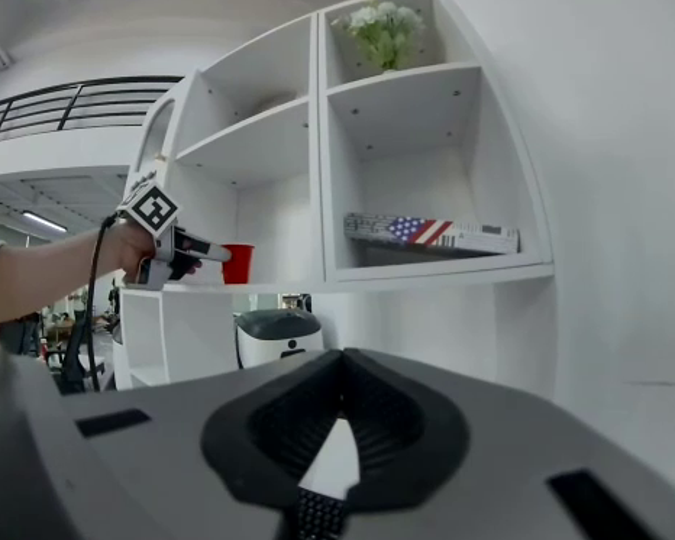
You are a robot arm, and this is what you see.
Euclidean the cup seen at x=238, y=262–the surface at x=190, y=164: 0.321 m
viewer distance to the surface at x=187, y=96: 0.428 m
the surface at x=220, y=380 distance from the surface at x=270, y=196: 0.617 m
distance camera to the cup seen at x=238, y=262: 0.403 m
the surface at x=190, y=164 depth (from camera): 0.462 m
